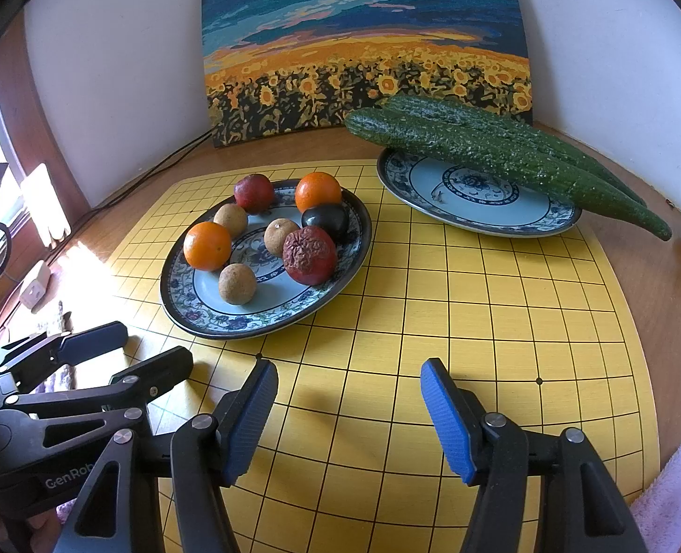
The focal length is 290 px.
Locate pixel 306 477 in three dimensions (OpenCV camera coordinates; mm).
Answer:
(-15, 83, 98)

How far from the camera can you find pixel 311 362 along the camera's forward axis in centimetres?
13.6

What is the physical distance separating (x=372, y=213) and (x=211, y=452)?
18.3 centimetres

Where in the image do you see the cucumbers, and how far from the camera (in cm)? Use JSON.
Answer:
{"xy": [499, 156], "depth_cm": 17.0}

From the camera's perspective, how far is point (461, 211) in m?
0.189

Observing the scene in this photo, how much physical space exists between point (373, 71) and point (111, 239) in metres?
0.406

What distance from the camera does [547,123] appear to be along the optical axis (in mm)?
344

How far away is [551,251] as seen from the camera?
159mm

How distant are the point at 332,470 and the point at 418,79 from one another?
0.425m

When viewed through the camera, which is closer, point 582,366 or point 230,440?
point 230,440

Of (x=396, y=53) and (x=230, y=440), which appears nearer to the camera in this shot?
(x=230, y=440)

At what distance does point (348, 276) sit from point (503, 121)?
0.194m

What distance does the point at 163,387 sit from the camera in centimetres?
10.8

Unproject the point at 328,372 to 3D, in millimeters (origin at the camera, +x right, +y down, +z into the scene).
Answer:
(-6, 45, 131)

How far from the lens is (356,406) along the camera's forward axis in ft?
0.386

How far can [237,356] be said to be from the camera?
0.469 feet

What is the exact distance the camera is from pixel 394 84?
0.325 m

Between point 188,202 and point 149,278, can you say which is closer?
point 149,278
